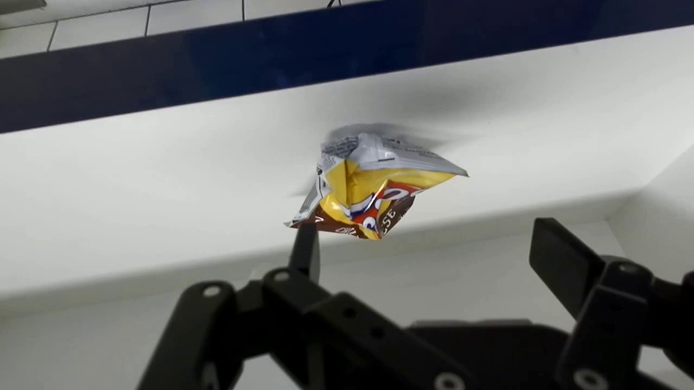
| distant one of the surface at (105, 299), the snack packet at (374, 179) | The surface at (105, 299). |
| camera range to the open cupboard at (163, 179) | 12 inches. |
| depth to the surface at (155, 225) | 14 inches. |
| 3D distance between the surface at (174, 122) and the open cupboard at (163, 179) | 3 inches. |
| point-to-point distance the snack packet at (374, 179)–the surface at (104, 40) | 32 inches. |
